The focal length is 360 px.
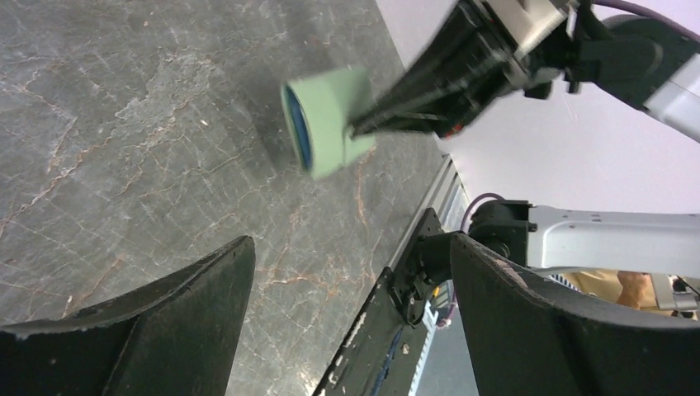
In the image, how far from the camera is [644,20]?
0.274m

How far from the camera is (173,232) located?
226 mm

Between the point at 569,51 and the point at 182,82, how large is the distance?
31.6cm

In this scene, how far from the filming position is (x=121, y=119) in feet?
0.709

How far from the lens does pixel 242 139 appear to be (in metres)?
0.292

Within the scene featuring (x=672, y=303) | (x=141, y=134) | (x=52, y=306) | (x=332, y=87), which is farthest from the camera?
(x=672, y=303)

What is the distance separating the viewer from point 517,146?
0.673m

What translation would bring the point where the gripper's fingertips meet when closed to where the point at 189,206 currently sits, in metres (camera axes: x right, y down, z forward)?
(-0.110, -0.014, 0.090)

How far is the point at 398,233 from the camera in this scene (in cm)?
47.3

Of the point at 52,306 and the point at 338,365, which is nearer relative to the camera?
the point at 52,306

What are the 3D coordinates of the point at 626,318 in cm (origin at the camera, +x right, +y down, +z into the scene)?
(4.8, 2.1, 6.3)

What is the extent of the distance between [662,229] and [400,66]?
0.451 metres

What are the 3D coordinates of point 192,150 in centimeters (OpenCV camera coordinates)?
(-11.5, -3.4, 25.1)

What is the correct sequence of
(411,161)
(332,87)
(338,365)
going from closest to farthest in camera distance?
(332,87)
(338,365)
(411,161)

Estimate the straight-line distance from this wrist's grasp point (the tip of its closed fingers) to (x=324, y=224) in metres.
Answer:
0.204

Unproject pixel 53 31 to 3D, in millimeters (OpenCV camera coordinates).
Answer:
(-169, -93, 197)

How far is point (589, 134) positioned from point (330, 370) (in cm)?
58.7

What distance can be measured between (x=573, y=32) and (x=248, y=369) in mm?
367

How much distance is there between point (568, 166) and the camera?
65.3 centimetres

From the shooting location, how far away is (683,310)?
2.525ft

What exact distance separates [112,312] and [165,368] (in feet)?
0.056

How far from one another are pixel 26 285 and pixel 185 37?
7.68 inches

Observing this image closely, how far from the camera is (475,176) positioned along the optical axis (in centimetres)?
73.8

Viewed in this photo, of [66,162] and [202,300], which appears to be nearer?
[202,300]

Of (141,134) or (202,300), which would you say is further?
(141,134)

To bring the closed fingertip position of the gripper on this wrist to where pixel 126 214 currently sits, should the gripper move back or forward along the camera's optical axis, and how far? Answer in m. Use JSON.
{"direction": "forward", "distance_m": 0.056}

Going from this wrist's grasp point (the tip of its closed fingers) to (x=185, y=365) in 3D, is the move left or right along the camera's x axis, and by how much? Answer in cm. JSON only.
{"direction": "left", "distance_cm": 4.0}
